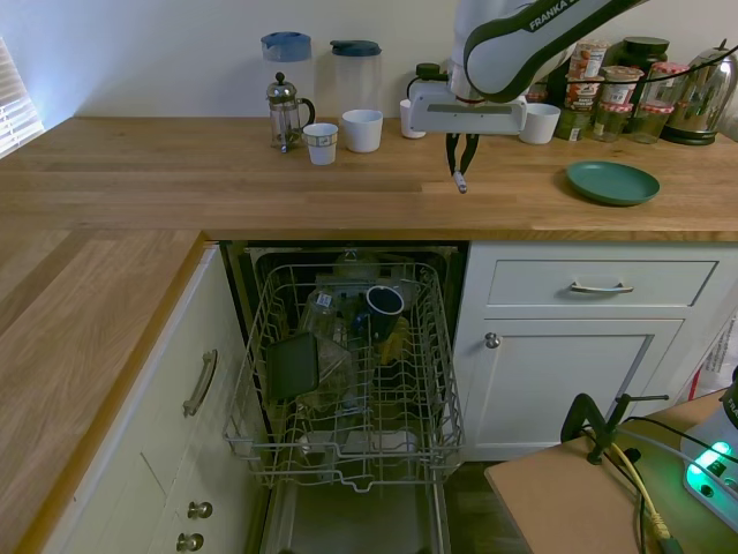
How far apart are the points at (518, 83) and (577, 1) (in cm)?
10.5
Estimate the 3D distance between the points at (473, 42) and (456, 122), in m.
0.209
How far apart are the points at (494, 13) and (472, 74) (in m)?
0.113
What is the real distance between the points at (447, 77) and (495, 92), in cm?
16.9
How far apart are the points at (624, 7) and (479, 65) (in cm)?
16.4
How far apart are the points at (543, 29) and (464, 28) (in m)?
0.170
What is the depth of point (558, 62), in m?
0.617
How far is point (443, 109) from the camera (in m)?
0.766
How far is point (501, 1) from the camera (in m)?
0.616
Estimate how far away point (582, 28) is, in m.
0.494
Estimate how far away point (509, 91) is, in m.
0.580
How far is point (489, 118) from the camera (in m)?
0.772
